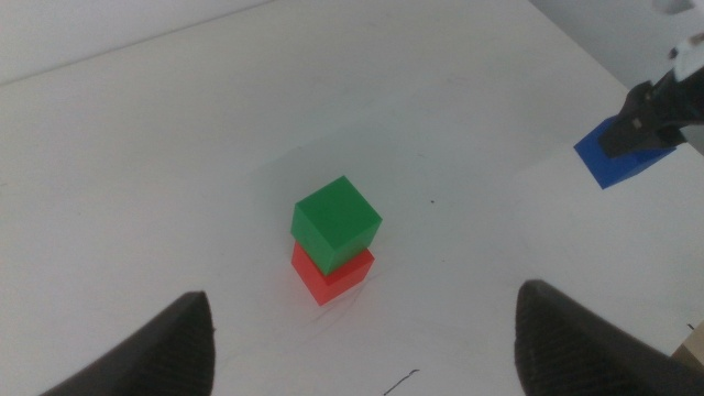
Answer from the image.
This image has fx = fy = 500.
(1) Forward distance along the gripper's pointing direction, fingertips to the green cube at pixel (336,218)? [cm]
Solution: ~24.8 centimetres.
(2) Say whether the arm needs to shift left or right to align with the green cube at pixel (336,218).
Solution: Left.
